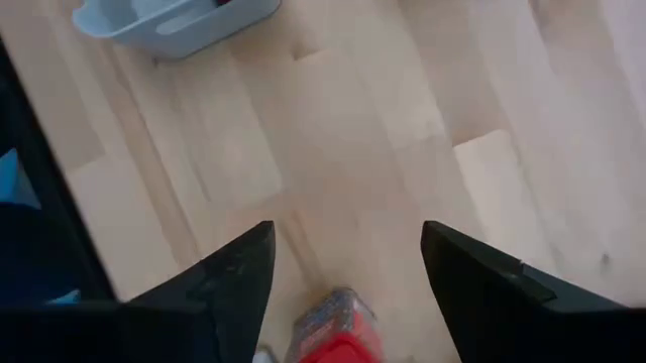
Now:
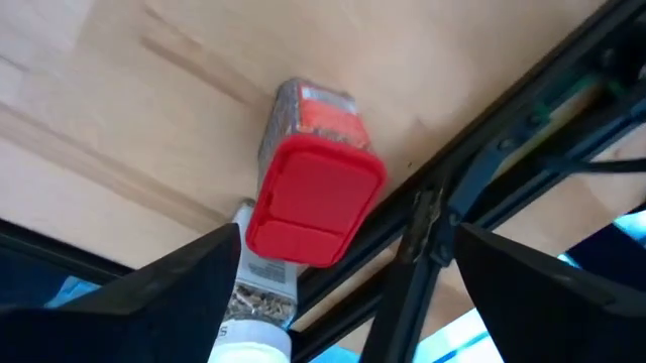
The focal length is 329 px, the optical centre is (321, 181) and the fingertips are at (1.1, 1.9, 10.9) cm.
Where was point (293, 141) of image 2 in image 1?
[346, 337]
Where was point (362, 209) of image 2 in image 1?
out of view
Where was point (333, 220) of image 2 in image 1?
out of view
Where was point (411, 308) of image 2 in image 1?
out of view
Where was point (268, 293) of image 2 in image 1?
out of view
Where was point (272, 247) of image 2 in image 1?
out of view
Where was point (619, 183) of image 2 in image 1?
out of view
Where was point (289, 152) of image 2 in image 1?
[340, 342]
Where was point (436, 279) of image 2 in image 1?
out of view
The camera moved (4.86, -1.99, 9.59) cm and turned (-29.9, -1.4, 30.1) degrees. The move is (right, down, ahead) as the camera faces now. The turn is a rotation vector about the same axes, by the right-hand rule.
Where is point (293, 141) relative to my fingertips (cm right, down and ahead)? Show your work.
Same point in image 1: (346, 337)
Lens distortion: small
Without the rotation = (346, 337) rotated by (29.9, 1.4, -30.1) degrees = (378, 130)
Parallax in x = 378 - 293 = 85 px
Pixels from centre = 378 - 321 = 57 px
Depth = (focal length * move right - pixels from centre * move ahead) / parallax = (329 * 4.86 - 57 * 9.59) / 85 = (1598.94 - 546.63) / 85 = 1052.31 / 85 = 12.4 cm
Right of the camera = (x - centre x) * depth / focal length = (293 - 321) * 12.4 / 329 = -1.1 cm
Down from the camera = (y - centre y) * depth / focal length = (141 - 181) * 12.4 / 329 = -1.5 cm
From the fingertips = (right, down, depth) - fingertips = (-1.1, -1.5, 12.4) - (1.1, 1.9, 10.9) = (-2.2, -3.4, 1.5) cm
Between the fingers? no
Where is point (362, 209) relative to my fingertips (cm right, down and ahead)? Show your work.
Same point in image 1: out of view, so can't triangulate
Estimated depth ≈ 15.1 cm
Right of the camera = (x - centre x) * depth / focal length = (362 - 321) * 15.1 / 329 = 1.9 cm
Down from the camera = (y - centre y) * depth / focal length = (209 - 181) * 15.1 / 329 = 1.3 cm
From the fingertips = (right, down, depth) - fingertips = (1.9, 1.3, 15.1) - (1.1, 1.9, 10.9) = (0.8, -0.6, 4.2) cm
Between the fingers? no
